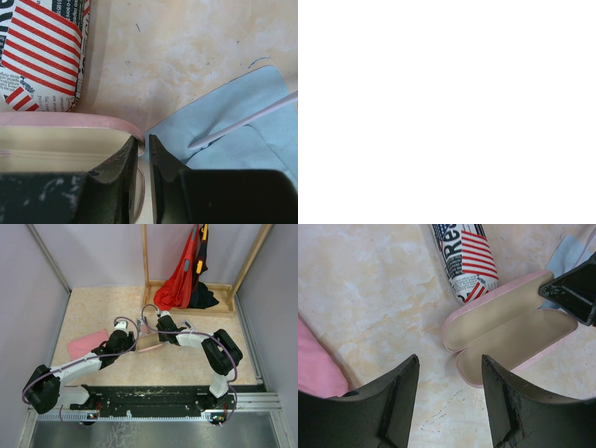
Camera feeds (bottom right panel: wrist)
- what depth is the flag-printed case @ (464, 261) at
In inches, please. Use a full sentence.
- The range from the camera to the flag-printed case @ (464, 261) is 8.2 inches.
- How far off is the point at (325, 309) from whoever took this picture, in inches? Use a full sentence.
- By my estimate, the point at (325, 309) is 8.3 inches from the camera.
- What's the range from the camera to the point at (375, 361), in inches? Use a full sentence.
- The estimated depth of the point at (375, 361) from the camera is 8.5 inches.
- Estimate how far the flag-printed case @ (464, 261) lies from the point at (375, 361) in the physical scene. In inches, please. Use a full sentence.
- From the point at (375, 361) to the flag-printed case @ (464, 261) it is 6.1 inches.
- Depth check: is the point at (426, 348) in front of the point at (542, 348) from the camera's point of view?
- Nope
